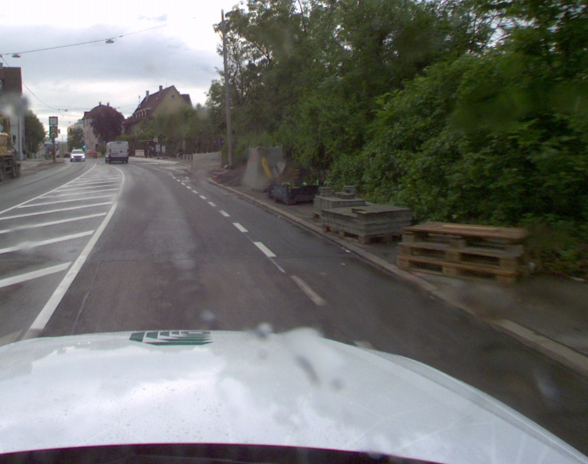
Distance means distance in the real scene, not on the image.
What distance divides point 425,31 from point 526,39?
7313 millimetres

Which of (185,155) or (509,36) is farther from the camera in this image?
(185,155)

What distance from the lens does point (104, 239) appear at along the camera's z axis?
25.8ft

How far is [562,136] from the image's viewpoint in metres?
6.24

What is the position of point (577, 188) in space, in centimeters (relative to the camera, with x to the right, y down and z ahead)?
(313, -58, 680)

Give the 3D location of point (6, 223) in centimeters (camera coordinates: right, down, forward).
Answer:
(-587, -6, 918)

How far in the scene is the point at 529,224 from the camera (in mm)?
6997

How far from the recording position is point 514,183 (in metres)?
7.17

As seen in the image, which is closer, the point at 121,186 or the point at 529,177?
the point at 529,177

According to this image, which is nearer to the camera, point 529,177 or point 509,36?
point 529,177

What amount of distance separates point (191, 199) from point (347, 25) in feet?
21.7

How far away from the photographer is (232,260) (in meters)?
6.90

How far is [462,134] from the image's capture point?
27.3ft

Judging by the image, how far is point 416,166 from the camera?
29.2 feet

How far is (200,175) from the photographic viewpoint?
975 inches

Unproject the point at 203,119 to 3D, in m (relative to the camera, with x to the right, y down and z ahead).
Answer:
(-9.17, -11.04, 48.46)

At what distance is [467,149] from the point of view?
7920 millimetres

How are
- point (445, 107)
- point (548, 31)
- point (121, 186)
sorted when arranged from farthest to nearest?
point (121, 186)
point (445, 107)
point (548, 31)

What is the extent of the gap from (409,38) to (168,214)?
8553 millimetres

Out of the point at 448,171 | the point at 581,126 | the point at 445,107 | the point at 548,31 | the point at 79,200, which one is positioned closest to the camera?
the point at 581,126

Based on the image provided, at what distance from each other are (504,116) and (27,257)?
671cm

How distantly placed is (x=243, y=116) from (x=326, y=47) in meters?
11.6

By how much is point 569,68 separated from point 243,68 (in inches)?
1314
